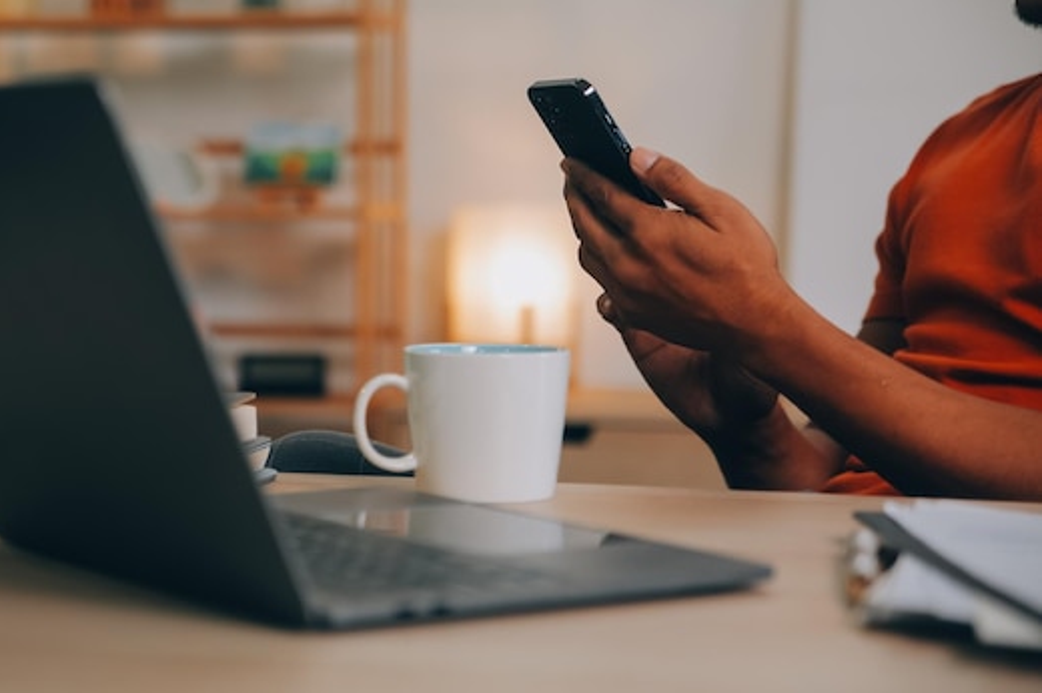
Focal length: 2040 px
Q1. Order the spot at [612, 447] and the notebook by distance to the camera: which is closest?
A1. notebook

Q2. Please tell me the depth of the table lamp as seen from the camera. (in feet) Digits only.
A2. 10.2

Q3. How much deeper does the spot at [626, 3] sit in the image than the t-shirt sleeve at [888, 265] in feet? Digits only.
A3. 4.8

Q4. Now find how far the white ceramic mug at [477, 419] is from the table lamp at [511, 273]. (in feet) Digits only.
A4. 6.6

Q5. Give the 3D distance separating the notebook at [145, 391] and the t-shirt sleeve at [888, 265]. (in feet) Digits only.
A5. 3.2

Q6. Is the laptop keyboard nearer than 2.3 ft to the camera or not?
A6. No

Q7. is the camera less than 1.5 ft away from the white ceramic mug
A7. No

